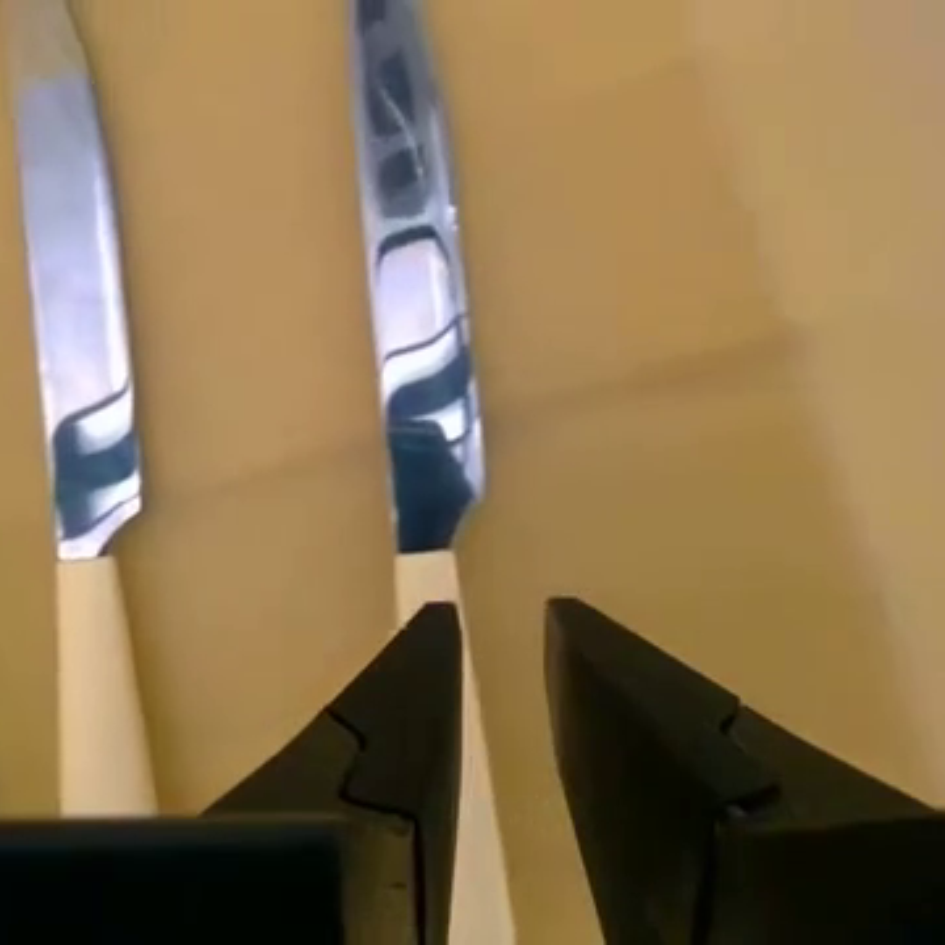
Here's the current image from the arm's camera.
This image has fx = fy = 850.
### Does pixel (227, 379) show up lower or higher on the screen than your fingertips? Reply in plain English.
In the shot, pixel (227, 379) appears higher than the fingertips.

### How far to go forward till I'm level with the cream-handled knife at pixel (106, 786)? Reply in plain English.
Only counting the approach direction, the cream-handled knife at pixel (106, 786) is forward of the fingertip plane by 2.8 cm.

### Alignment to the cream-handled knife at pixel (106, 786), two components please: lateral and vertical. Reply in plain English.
To aim the arm at the cream-handled knife at pixel (106, 786), jog it 6.6 cm to the left and 4.9 cm down.

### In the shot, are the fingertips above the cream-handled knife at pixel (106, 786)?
Yes.

